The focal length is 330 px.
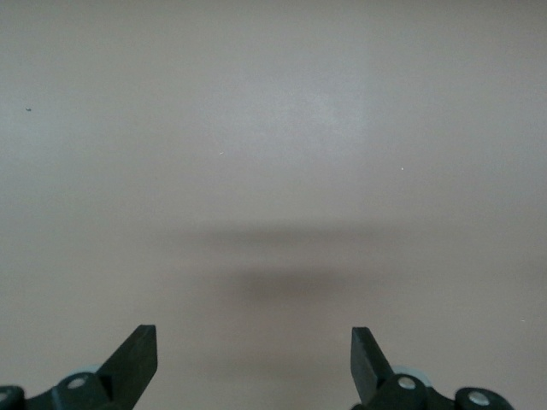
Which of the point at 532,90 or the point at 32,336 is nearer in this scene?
the point at 532,90

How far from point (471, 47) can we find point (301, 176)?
0.995 ft

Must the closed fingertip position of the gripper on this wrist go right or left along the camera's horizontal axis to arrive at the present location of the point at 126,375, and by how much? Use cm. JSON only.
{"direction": "left", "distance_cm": 4.4}

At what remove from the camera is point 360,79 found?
1.586ft

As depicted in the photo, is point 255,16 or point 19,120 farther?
point 19,120

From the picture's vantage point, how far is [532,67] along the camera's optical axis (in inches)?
18.38

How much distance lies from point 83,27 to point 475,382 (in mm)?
828

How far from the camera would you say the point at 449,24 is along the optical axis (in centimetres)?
46.6

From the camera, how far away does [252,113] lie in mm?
499

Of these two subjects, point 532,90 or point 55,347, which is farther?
point 55,347

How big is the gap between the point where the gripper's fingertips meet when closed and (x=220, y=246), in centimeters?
37.2

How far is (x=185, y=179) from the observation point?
51.8 cm

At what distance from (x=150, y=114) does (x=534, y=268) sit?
0.635 m

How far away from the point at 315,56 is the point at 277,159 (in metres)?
0.159

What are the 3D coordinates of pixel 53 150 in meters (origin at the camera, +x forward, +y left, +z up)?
(0.525, 0.357, 0.093)

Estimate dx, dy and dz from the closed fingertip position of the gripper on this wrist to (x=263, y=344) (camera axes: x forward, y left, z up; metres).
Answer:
(0.380, 0.010, -0.162)

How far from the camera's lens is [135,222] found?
532 millimetres

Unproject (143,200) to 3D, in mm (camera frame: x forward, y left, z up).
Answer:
(526, 212, 13)

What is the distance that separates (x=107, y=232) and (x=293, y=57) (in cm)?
40.2

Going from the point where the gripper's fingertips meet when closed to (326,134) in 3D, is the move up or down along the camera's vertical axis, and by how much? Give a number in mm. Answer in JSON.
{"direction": "up", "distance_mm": 173}

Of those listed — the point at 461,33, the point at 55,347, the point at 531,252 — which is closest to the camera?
the point at 461,33

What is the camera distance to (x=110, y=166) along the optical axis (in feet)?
1.715

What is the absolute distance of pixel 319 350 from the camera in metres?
0.539

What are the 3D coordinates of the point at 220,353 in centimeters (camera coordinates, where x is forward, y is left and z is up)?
(55.1, 9.4, -24.1)

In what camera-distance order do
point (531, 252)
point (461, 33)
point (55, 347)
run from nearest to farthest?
point (461, 33), point (531, 252), point (55, 347)

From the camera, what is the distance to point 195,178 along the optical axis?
0.517 meters

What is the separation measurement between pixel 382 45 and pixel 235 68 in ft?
0.711
